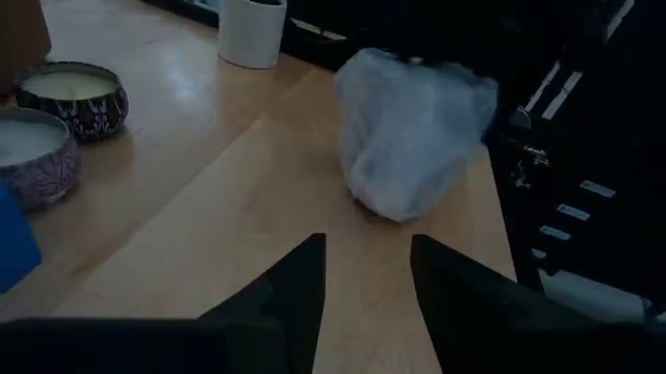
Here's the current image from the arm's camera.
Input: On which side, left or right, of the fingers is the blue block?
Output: left
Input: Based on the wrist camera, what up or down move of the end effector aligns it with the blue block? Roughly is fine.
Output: down: 24 mm
